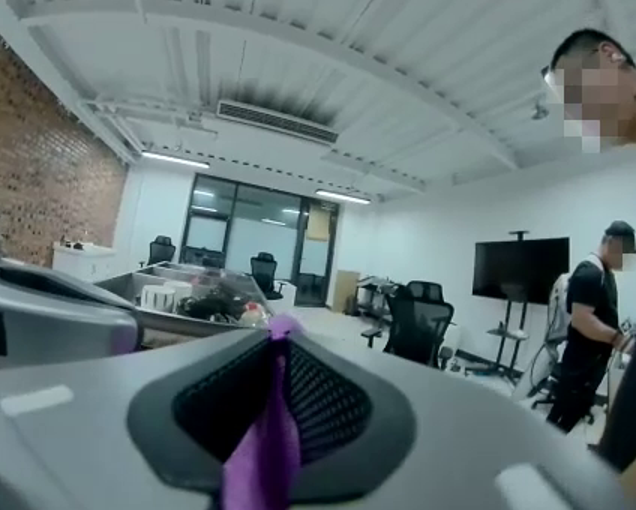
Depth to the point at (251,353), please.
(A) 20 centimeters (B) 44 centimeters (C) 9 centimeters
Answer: (C)
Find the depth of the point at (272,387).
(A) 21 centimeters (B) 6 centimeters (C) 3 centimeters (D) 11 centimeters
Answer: (D)
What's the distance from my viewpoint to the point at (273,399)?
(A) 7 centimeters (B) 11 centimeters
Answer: (B)
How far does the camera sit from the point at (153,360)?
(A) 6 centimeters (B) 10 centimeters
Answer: (A)
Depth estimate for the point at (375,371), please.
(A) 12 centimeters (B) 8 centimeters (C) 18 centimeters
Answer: (B)
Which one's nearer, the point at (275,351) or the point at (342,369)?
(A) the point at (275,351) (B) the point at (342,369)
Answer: (B)
